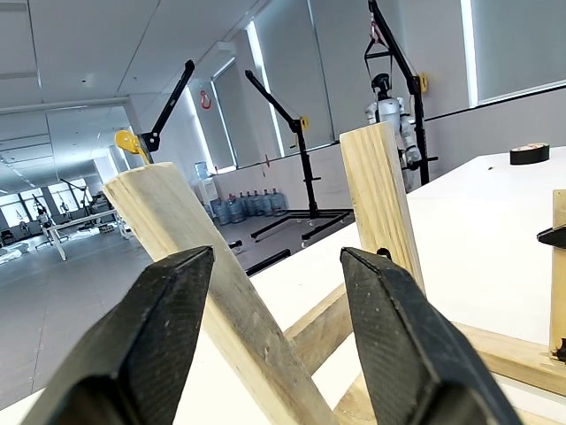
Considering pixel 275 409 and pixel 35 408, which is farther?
pixel 275 409

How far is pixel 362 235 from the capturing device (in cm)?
21.4

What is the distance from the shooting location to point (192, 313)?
0.081 metres

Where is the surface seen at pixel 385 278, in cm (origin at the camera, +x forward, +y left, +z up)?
(7.0, -2.7, -1.2)

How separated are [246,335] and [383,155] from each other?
152 mm

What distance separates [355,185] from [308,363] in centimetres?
13.0

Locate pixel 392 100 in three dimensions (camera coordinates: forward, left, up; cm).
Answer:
(193.3, -78.4, 94.5)

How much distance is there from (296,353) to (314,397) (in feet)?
0.069

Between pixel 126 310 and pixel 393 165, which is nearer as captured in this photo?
pixel 126 310

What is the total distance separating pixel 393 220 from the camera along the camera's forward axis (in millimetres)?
195

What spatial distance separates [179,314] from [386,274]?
0.056 meters

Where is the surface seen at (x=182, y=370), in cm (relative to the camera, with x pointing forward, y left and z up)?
(7.4, 2.7, -3.8)

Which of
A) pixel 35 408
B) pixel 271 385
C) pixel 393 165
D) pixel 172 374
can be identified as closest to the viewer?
pixel 35 408

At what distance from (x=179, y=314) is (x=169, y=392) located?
0.059 feet

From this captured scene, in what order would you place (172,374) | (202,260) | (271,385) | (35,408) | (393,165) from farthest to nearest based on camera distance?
1. (393,165)
2. (271,385)
3. (202,260)
4. (172,374)
5. (35,408)

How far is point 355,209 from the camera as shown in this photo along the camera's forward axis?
0.213 m

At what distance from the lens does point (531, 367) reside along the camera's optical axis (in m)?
0.217

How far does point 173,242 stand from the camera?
0.332 feet

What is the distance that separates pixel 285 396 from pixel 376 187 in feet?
0.484

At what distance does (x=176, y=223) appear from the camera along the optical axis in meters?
0.102

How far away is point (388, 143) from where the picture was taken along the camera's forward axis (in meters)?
0.190

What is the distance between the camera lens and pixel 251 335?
0.371ft

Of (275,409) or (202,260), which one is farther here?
(275,409)
